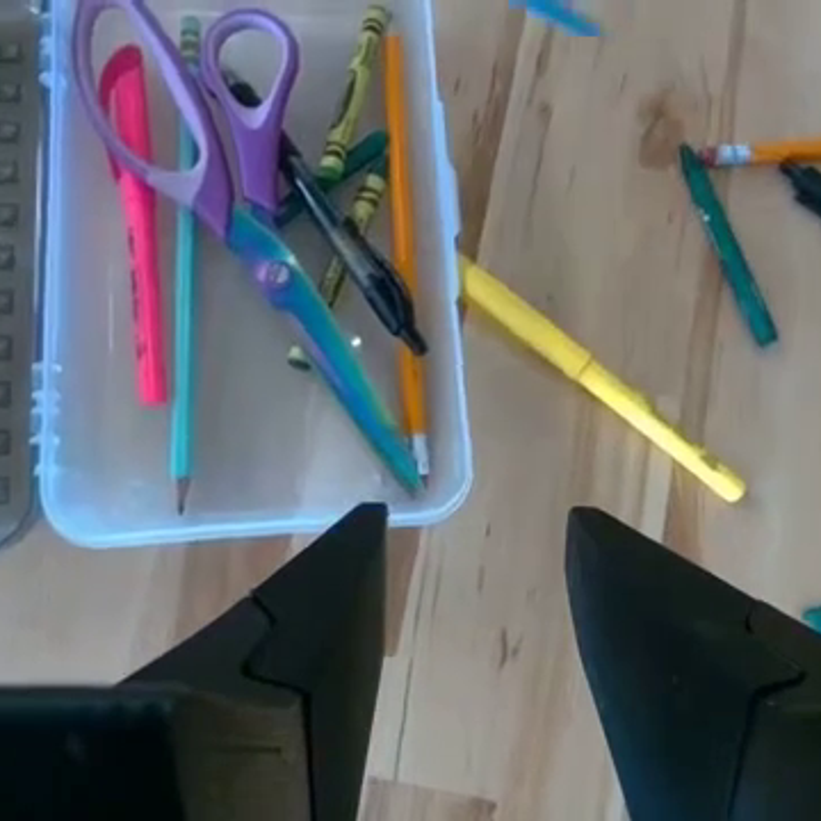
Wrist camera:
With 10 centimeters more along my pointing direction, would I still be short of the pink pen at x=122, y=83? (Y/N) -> Y.
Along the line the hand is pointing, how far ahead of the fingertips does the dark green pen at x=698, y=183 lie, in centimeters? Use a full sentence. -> The approach depth from the fingertips to the dark green pen at x=698, y=183 is about 21.3 centimeters.
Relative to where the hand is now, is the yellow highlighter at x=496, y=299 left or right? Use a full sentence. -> In the photo, the yellow highlighter at x=496, y=299 is found to the right of the gripper.
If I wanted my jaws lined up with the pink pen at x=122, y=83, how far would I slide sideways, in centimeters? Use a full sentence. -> The lateral move that lines the hand up with the pink pen at x=122, y=83 is 12.0 centimeters left.
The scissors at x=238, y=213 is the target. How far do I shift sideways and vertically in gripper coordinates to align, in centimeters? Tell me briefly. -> Move the gripper 7.5 centimeters left and 3.4 centimeters up.
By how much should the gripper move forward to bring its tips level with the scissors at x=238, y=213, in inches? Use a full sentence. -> The approach-axis offset between the TCP and the scissors at x=238, y=213 is 6.7 inches.
